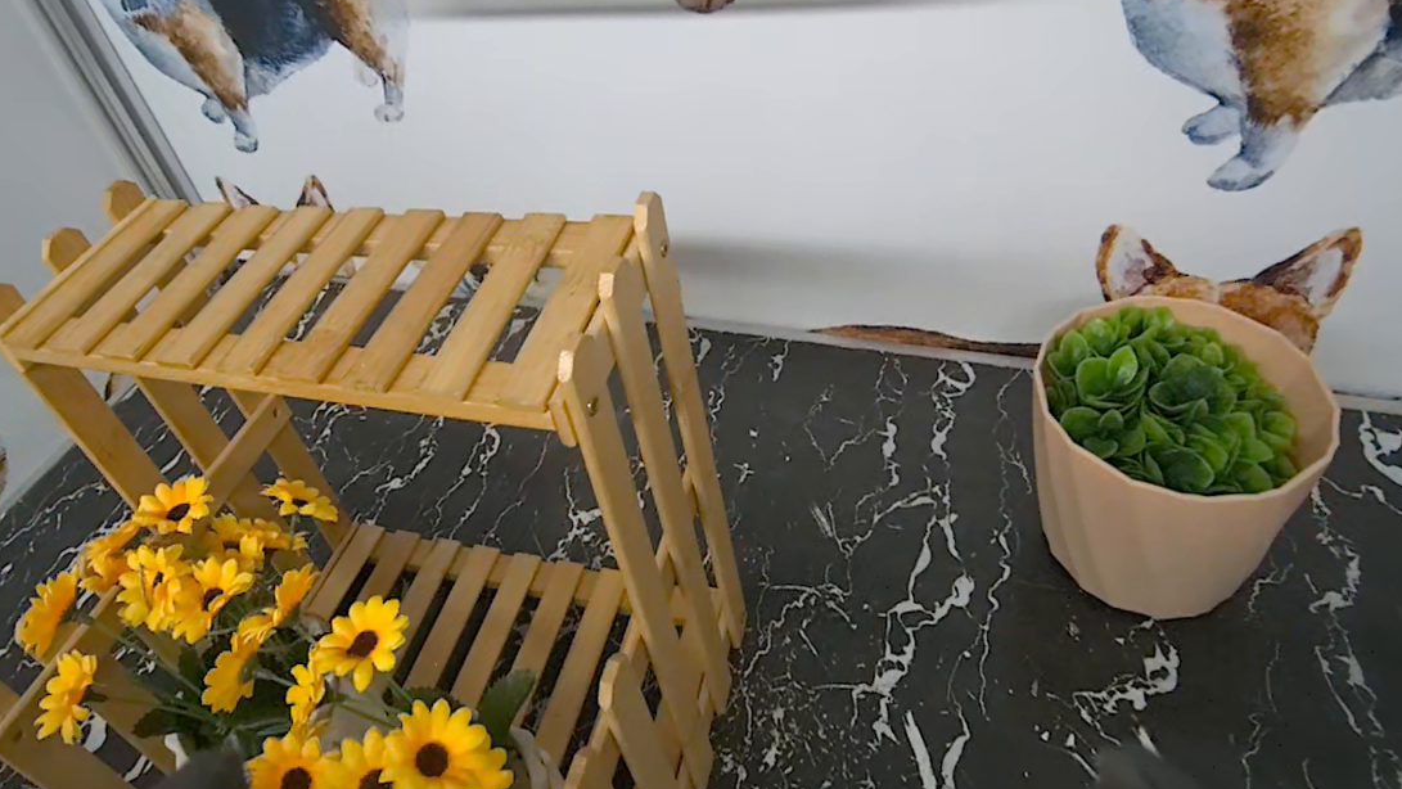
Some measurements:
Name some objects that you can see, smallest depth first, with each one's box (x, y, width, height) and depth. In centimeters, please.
1. yellow artificial sunflower: [310, 598, 99, 95]; 36.1 cm
2. yellow artificial sunflower: [14, 571, 66, 91]; 37.8 cm
3. yellow artificial sunflower: [36, 652, 62, 93]; 38.1 cm
4. yellow artificial sunflower: [134, 475, 79, 57]; 42.5 cm

